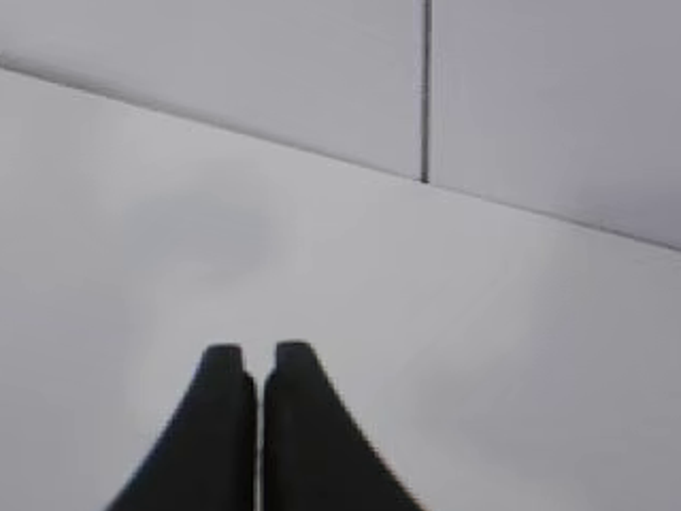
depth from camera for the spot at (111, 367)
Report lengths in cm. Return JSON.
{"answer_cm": 47.7}
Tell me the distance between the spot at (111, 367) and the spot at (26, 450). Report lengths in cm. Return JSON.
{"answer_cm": 5.3}
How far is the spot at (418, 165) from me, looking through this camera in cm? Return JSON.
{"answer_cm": 52.1}
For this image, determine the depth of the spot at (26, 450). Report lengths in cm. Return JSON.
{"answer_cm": 44.7}
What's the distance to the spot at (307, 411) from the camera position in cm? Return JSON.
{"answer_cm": 10.0}
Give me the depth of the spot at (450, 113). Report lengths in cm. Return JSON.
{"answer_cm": 48.6}
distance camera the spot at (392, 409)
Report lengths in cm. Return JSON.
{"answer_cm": 44.8}
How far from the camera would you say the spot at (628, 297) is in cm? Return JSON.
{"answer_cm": 48.1}
